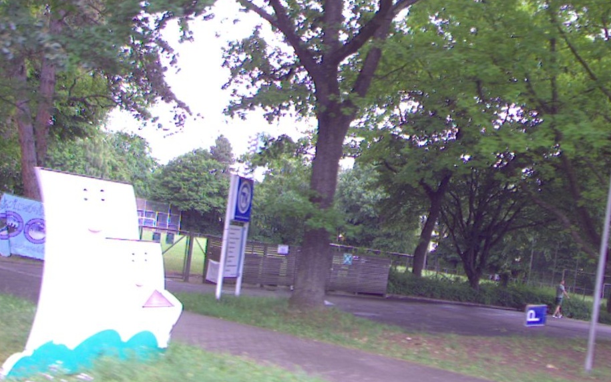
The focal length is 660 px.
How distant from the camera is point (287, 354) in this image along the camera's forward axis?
10003mm

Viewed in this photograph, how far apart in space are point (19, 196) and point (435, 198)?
1652 cm

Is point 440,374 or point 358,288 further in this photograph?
point 358,288

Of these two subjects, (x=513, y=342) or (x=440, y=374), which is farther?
(x=513, y=342)

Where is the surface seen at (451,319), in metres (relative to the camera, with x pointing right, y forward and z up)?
(4.54, 19.90, -3.83)

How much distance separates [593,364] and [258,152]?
18004 millimetres

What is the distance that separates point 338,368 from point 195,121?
17083mm

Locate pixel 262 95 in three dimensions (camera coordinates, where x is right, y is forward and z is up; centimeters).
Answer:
(-85, 1430, 191)

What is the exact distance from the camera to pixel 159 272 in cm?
715

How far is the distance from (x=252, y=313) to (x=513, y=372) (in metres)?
5.90

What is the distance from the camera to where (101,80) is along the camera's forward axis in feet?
89.8

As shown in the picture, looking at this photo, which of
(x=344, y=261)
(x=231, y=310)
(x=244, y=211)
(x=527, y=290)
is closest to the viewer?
(x=231, y=310)

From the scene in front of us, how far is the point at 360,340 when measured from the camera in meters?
12.7

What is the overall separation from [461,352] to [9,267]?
40.9ft

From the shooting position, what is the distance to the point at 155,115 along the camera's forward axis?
29.6 meters

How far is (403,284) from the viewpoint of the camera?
93.3 feet

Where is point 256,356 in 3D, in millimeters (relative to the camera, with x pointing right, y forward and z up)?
(-688, 9520, -2298)

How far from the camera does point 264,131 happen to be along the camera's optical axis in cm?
2821

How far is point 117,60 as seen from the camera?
32.6ft

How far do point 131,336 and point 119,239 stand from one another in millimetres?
983

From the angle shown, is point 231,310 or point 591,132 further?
point 231,310

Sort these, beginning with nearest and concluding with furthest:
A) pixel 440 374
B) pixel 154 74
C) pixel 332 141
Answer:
pixel 440 374
pixel 332 141
pixel 154 74

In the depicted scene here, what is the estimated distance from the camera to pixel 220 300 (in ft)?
50.1
